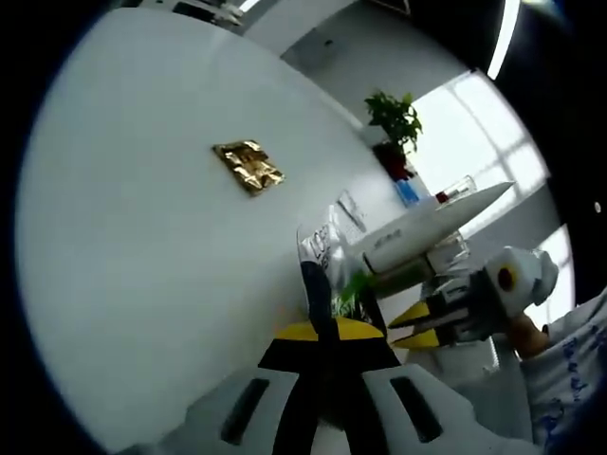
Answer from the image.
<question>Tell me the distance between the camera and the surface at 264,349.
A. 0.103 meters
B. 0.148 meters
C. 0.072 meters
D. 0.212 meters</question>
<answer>A</answer>
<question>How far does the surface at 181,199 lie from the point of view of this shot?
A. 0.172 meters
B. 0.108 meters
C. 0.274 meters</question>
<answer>B</answer>
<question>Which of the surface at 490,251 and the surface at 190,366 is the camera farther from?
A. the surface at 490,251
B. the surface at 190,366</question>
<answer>A</answer>
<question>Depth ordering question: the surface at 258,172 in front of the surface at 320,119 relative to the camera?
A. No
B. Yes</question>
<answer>B</answer>
